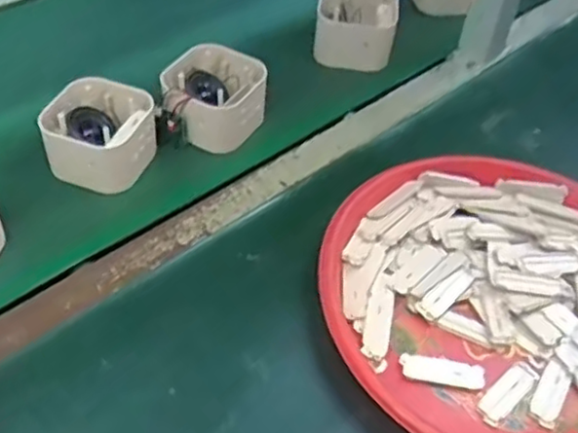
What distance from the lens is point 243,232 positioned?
576 millimetres

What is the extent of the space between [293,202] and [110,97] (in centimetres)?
20.4

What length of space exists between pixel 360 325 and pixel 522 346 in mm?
122

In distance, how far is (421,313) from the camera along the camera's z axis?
20.73 inches

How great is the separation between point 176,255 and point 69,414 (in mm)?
153

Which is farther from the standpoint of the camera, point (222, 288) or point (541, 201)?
point (541, 201)

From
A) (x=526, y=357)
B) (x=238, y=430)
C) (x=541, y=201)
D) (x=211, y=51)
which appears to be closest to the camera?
(x=238, y=430)

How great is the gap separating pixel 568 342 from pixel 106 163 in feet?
1.317

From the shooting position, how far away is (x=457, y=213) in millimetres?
592

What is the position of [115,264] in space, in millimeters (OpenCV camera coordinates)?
(-144, 40, 549)

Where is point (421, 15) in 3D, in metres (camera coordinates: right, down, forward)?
(0.172, -0.263, 0.876)

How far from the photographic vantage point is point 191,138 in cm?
64.9

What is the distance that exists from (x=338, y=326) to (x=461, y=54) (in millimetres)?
425

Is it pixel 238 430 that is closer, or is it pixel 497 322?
pixel 238 430

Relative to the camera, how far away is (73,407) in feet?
1.507

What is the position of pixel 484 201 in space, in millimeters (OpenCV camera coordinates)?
(173, -13, 601)

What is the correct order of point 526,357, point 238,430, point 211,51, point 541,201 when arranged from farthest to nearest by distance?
point 211,51, point 541,201, point 526,357, point 238,430

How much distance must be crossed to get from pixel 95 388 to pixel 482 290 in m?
0.306

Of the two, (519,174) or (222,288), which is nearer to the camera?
(222,288)

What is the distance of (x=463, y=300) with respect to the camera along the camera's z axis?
54.0cm

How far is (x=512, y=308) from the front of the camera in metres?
0.524

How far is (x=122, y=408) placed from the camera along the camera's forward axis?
18.30 inches

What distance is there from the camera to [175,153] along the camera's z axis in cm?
65.7
